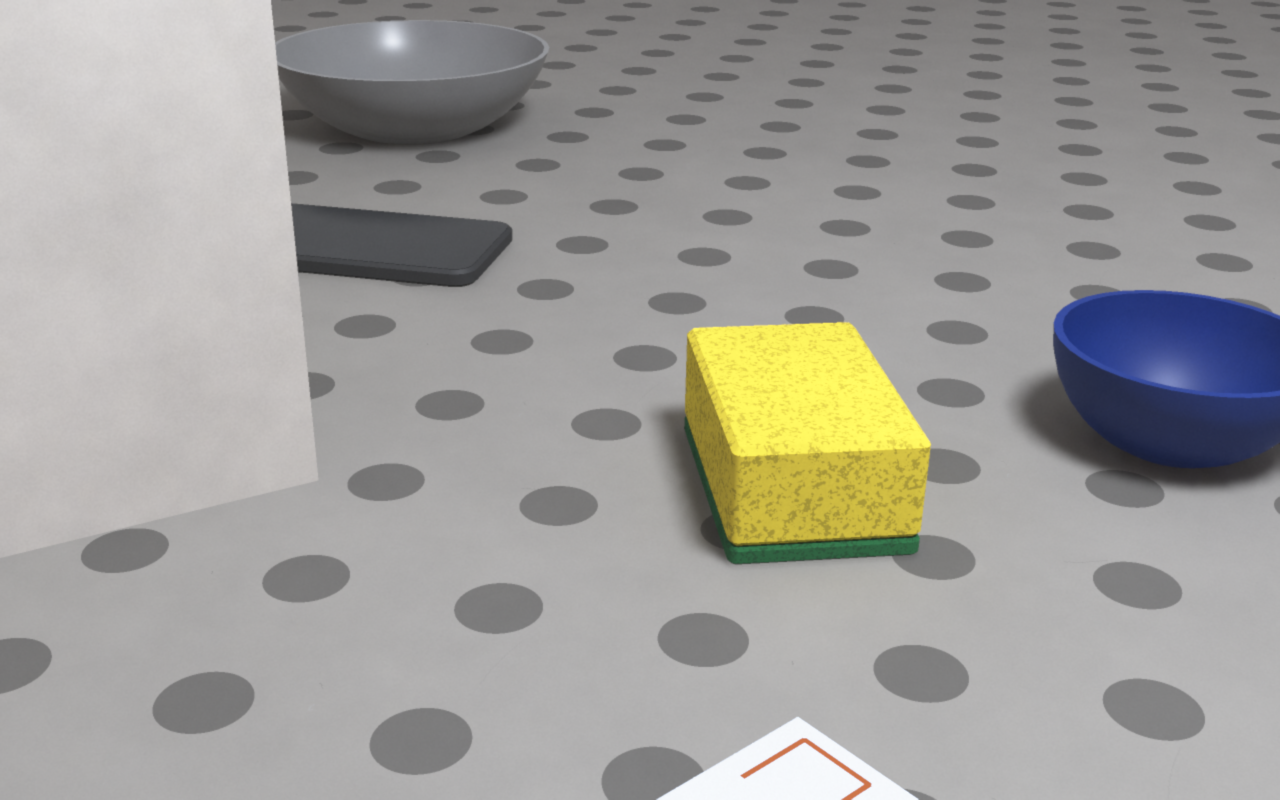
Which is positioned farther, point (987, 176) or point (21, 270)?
point (987, 176)

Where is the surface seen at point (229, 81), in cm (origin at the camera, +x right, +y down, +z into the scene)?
(-11.5, -8.9, 39.6)

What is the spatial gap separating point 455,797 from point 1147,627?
0.648 ft

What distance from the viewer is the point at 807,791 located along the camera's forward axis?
0.847ft

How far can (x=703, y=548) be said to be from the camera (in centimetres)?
42.7

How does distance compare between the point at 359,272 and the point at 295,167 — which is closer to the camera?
the point at 359,272

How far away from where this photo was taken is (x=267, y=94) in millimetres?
403

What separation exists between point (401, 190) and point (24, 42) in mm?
373

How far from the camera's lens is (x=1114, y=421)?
0.461 m

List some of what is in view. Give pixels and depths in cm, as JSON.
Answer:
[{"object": "sponge", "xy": [802, 444], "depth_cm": 40.5}]

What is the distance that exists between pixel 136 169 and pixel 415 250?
243 mm

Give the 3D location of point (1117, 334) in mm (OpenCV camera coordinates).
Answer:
(175, -24, 516)

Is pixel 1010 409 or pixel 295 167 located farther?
pixel 295 167

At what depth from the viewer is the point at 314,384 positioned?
1.725ft

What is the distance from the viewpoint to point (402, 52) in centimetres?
89.5

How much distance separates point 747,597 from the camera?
0.404m

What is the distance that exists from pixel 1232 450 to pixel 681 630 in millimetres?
195

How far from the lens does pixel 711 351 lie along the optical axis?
462 mm
